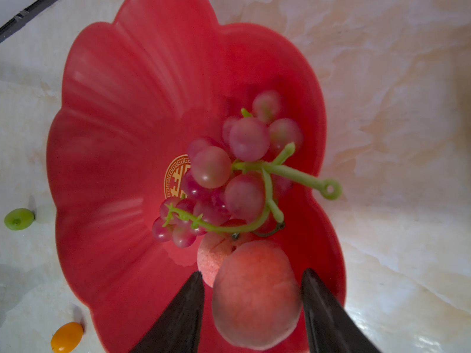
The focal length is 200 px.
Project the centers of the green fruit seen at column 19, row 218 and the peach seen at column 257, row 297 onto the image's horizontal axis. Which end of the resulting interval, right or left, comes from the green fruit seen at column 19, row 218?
Left
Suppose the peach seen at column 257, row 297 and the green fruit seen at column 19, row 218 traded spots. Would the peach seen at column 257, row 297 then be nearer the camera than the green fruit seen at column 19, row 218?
No
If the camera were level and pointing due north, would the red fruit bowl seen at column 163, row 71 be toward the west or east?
West
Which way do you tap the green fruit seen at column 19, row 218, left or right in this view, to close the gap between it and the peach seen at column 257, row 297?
Right
